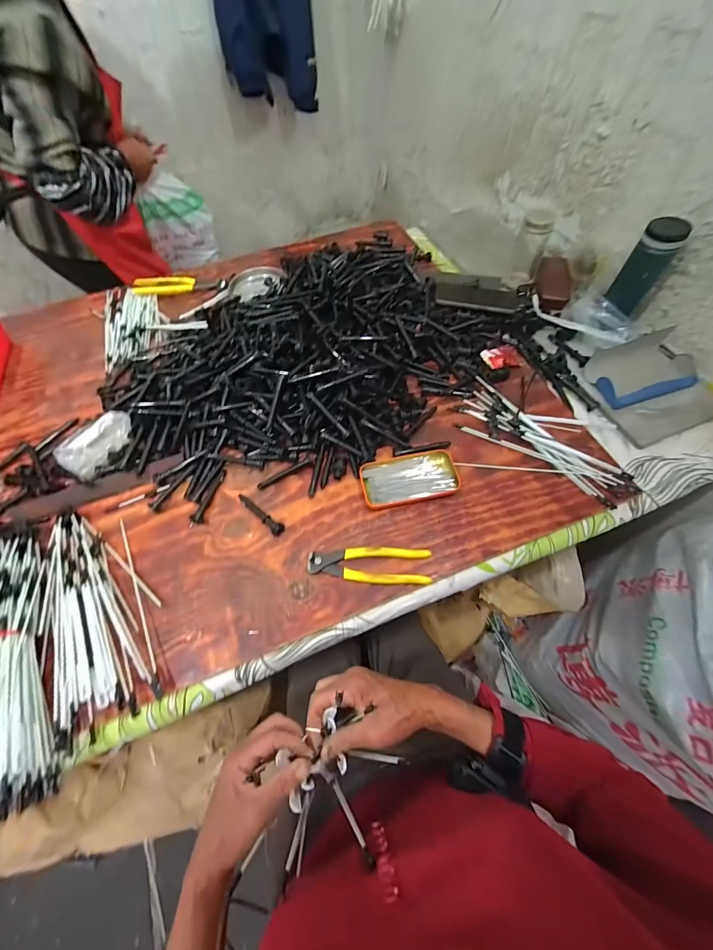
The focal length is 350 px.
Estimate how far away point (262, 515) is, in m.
0.526
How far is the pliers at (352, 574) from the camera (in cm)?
48.7
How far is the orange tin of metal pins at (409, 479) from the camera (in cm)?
54.7
